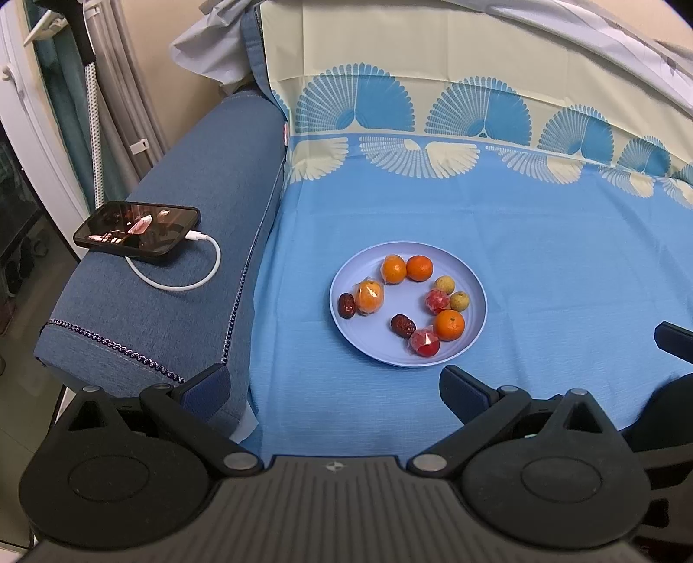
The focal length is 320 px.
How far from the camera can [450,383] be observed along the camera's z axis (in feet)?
0.410

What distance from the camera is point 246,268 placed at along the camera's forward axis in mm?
423

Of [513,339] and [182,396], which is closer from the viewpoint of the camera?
[182,396]

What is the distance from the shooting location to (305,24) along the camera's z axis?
1.676 ft

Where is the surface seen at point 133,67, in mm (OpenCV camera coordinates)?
(-623, -679, 656)

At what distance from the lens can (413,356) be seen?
361mm

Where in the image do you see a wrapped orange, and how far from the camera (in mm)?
(370, 296), 384 mm

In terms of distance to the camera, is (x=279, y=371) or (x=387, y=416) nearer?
(x=387, y=416)

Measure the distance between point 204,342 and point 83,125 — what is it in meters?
0.719

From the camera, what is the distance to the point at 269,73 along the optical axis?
1.934ft

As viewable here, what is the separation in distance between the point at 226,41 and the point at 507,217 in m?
0.702

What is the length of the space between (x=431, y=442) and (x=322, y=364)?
0.151 metres

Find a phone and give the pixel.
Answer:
[137, 225]

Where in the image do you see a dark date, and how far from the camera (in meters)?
(347, 305), 0.393 meters

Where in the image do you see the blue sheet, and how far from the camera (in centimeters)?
[541, 242], 46.6 centimeters

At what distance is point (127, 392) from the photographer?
0.705 feet

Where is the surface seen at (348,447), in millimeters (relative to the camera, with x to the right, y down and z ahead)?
(11, 161, 305)

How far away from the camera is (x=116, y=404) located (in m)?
0.080

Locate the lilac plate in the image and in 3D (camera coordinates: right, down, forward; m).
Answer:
[474, 284], at (0.181, -0.008, 0.400)

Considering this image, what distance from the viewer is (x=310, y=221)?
0.537 m

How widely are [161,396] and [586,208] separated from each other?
74.2 centimetres

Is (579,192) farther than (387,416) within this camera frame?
Yes

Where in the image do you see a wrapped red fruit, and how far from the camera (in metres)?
(425, 341), 0.347 metres
